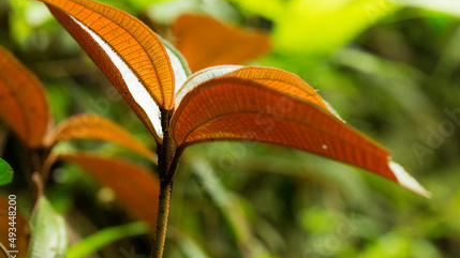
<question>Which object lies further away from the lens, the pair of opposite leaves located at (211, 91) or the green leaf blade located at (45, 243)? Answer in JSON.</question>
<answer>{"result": "green leaf blade"}</answer>
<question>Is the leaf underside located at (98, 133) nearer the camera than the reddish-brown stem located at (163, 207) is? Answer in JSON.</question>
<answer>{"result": false}</answer>
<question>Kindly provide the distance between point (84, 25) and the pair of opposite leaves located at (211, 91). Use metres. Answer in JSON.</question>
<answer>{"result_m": 0.070}</answer>
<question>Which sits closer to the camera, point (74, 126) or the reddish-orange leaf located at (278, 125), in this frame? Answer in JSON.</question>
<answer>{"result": "reddish-orange leaf located at (278, 125)"}</answer>
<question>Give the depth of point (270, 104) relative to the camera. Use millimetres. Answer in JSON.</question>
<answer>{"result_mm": 267}</answer>
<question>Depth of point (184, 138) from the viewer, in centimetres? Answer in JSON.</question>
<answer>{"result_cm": 30.2}</answer>
